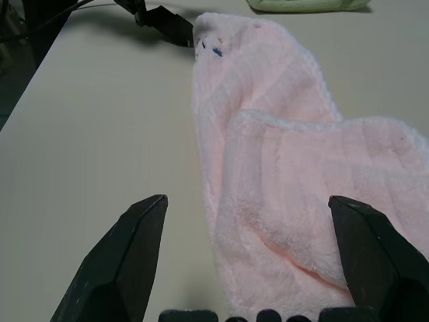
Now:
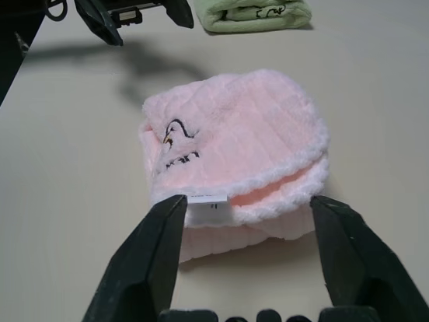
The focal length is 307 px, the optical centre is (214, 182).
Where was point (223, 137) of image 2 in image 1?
moved
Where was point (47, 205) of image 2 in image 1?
[72, 173]
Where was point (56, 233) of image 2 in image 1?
[78, 203]
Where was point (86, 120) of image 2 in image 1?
[121, 88]
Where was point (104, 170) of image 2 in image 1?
[136, 141]
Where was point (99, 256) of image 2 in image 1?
hidden
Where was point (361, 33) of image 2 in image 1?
[428, 18]
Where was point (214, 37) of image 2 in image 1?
[261, 16]
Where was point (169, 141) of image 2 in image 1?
moved
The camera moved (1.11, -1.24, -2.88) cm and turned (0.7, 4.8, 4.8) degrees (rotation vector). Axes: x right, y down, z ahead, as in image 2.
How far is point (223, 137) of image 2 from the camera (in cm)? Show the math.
In image 1: it moved, so can't triangulate
Estimated depth ≈ 19.6 cm
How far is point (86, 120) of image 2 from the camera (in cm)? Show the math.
In image 1: (121, 88)
Lens distortion: small
Corrected for the turn = (121, 88) rotated by (-0.7, -4.8, -4.8) degrees = (85, 99)
Shift in y = 99 − 120 = -21 px
Pixels from centre = 99 − 182 = -83 px
Depth = (focal length × move down − pixels from centre × move ahead) / shift = (307 × (-1.24) − (-83) × (-2.88)) / (-21) = (-380.68 − 239.04) / (-21) = -619.72 / (-21) = 29.5 cm
